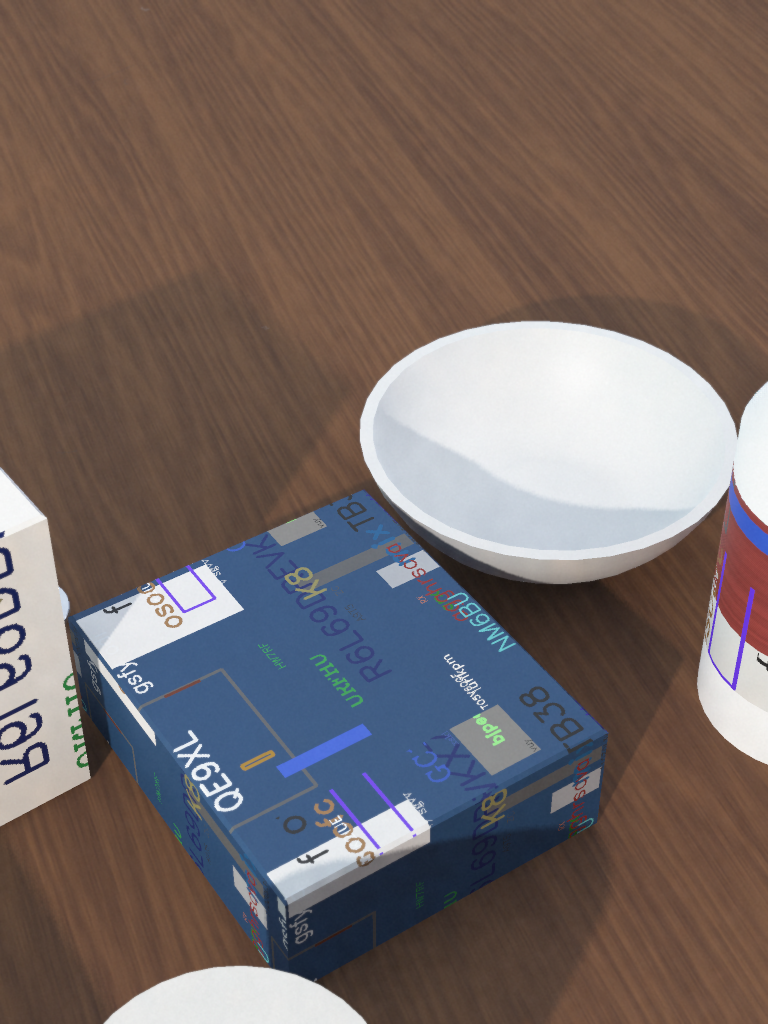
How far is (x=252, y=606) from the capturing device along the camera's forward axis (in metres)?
0.366

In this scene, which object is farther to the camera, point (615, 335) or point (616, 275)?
point (616, 275)

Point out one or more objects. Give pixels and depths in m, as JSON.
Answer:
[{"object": "box", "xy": [336, 732], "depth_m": 0.340}]

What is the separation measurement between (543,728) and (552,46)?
33.9cm

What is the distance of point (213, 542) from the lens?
1.390ft

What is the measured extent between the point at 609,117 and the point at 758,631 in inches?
10.62

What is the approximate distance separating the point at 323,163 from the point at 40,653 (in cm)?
25.9

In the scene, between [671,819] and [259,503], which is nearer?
[671,819]

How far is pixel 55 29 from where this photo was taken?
622 mm

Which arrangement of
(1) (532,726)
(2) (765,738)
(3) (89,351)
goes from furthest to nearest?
(3) (89,351) > (2) (765,738) > (1) (532,726)

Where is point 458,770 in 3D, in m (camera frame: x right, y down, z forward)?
(0.014, 0.048, 0.333)

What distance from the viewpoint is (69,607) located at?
1.327 ft

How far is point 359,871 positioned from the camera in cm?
31.9

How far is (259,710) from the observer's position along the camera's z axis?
1.131ft

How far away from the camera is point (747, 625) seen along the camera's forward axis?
1.164 ft

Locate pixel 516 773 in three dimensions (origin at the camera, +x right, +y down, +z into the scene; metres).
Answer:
(0.025, 0.049, 0.333)

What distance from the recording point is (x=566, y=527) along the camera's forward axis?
422mm

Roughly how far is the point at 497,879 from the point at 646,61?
1.136ft
